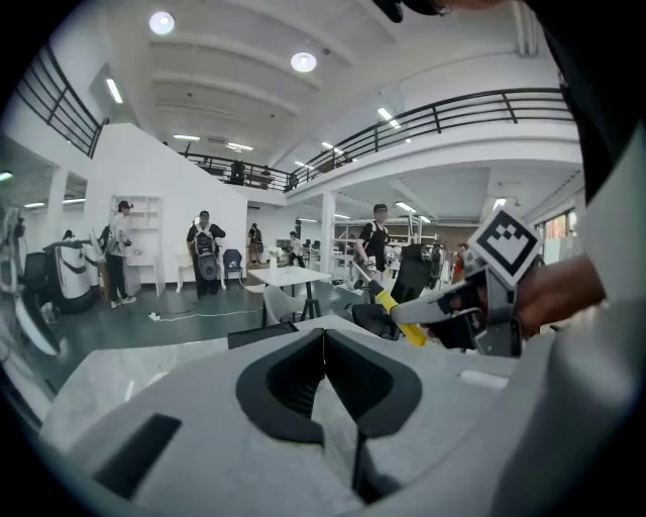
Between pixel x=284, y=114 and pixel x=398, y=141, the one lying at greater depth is pixel x=284, y=114.
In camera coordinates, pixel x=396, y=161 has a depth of 242 centimeters.
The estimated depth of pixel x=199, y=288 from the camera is 245 centimeters.
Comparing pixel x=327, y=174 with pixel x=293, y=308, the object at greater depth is pixel x=327, y=174.
